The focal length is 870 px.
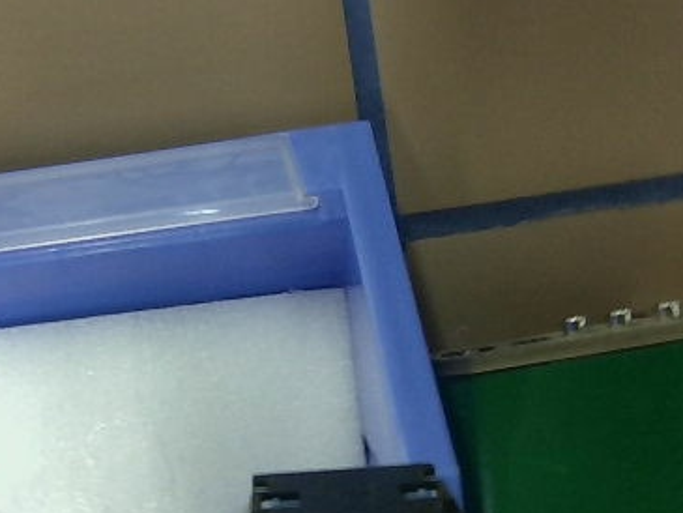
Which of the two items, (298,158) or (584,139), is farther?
(584,139)

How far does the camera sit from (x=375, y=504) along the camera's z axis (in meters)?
0.143

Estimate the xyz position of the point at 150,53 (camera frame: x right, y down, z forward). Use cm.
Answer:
(-7.1, -7.6, 32.5)

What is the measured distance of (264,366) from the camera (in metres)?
0.299

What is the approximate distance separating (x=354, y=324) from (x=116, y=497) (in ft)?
0.340

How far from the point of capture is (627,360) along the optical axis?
0.264 metres

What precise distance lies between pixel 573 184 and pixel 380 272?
0.424ft

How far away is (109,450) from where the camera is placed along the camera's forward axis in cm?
29.5

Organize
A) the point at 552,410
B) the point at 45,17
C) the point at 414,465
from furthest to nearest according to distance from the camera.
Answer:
1. the point at 45,17
2. the point at 552,410
3. the point at 414,465

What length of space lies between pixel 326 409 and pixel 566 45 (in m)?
0.162

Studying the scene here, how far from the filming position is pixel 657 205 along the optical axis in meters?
0.338

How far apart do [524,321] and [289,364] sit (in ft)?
0.311

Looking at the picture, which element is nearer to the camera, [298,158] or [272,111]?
[298,158]

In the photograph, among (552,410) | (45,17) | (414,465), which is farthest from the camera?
(45,17)

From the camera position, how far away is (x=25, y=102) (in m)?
0.322

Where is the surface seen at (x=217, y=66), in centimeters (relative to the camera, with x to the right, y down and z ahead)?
(-4.6, -7.1, 32.7)

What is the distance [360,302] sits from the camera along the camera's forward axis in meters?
0.249

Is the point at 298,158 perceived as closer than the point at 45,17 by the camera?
Yes

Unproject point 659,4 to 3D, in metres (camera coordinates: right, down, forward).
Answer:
(0.118, -0.093, 0.339)

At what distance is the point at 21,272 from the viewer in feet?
0.867

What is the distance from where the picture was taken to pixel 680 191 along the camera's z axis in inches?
13.33

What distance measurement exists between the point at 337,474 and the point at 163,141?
0.659 ft

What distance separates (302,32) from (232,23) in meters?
0.026
